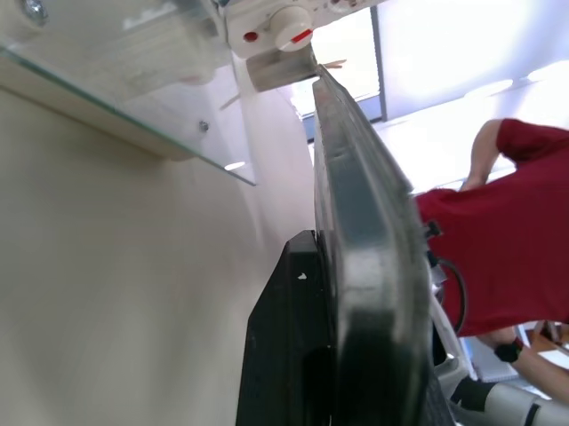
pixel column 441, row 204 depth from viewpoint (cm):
94.1
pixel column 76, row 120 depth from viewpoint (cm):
13.8
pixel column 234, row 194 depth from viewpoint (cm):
26.6
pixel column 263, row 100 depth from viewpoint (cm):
39.8
